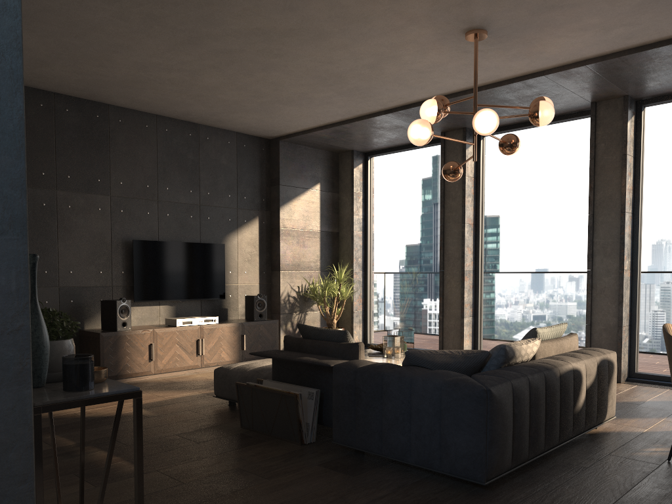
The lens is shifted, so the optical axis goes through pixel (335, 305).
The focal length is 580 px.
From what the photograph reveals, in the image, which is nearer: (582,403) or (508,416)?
(508,416)

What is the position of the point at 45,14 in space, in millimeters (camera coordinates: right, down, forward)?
(-2125, -2129, 4240)

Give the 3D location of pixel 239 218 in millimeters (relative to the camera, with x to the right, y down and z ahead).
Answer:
(-1305, -1172, 7814)

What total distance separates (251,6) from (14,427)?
3.66 m

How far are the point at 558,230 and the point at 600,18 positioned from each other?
2908mm

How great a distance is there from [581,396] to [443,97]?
8.68 feet

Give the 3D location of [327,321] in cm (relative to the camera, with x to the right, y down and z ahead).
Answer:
(-13, 24, 832)

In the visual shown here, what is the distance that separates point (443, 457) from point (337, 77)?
155 inches

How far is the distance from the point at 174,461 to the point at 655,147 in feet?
18.6

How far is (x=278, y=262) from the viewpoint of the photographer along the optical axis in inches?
320

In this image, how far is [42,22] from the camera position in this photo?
4386mm

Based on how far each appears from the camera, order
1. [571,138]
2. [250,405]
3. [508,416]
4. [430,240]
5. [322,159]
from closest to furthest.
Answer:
[508,416]
[250,405]
[571,138]
[430,240]
[322,159]

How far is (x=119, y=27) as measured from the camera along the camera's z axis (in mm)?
4467

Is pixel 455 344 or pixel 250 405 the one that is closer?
pixel 250 405

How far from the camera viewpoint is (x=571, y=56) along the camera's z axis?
16.6 feet

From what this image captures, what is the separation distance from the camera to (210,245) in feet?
24.3

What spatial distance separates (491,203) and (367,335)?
109 inches

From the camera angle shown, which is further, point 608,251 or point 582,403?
point 608,251

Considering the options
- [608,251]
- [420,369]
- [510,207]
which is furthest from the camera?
[510,207]

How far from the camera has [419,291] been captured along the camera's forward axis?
27.1 feet

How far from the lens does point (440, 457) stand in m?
3.17

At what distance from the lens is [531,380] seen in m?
3.33

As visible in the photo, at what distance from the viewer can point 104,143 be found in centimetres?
645
